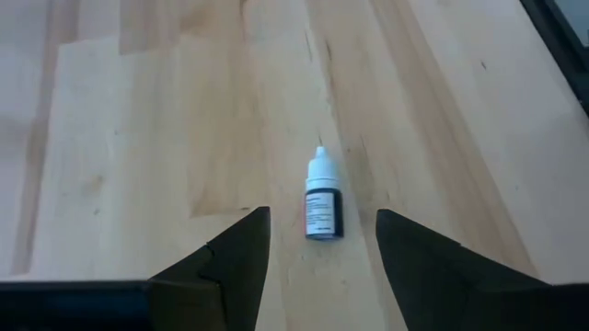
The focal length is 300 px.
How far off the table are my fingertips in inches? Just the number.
1.9
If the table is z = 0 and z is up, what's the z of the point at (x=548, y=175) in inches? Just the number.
0.0
